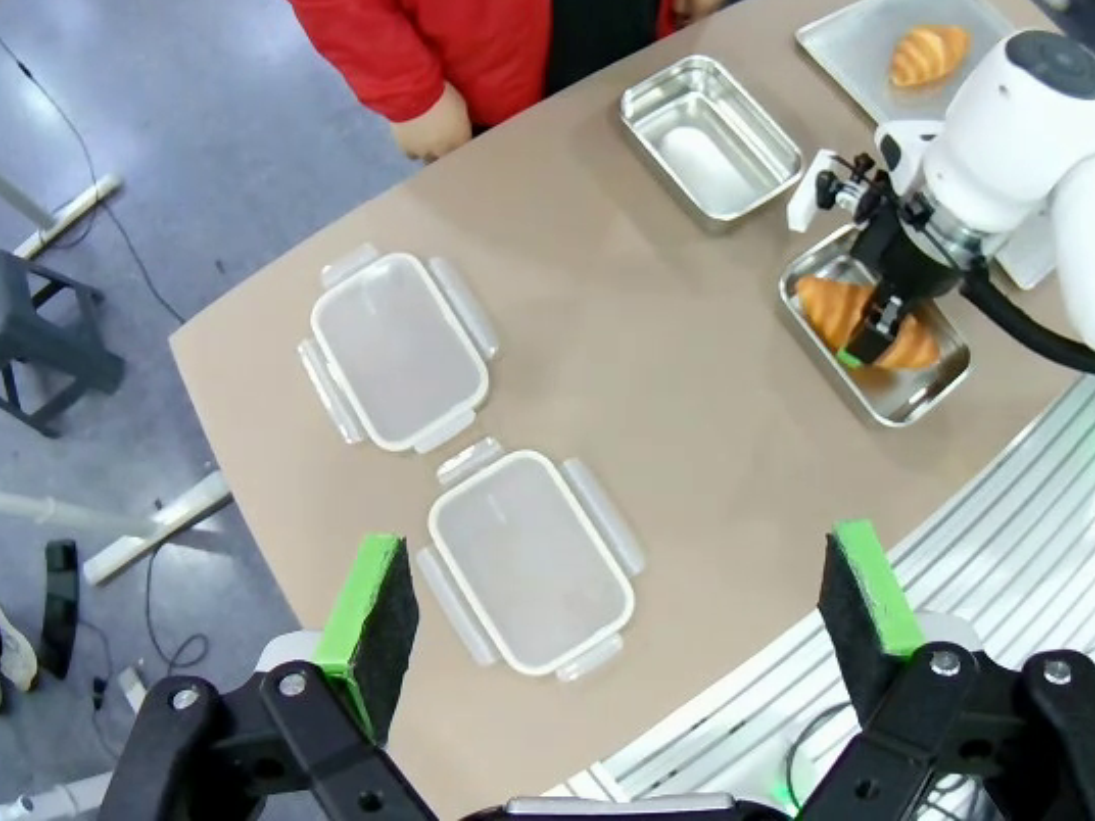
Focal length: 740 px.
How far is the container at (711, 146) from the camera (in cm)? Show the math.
Real span ≈ 18.1 cm
Edge pixels: (652, 77), (765, 204)
Span in pixels = √((765 − 652)² + (204 − 77)²) = 170 px
Distance = focal length × real span / span in pixels = 740 × 18.1 / 170 = 78.8 cm
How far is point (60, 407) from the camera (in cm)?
154.4
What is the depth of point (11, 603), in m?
1.402
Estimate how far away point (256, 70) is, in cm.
190.5
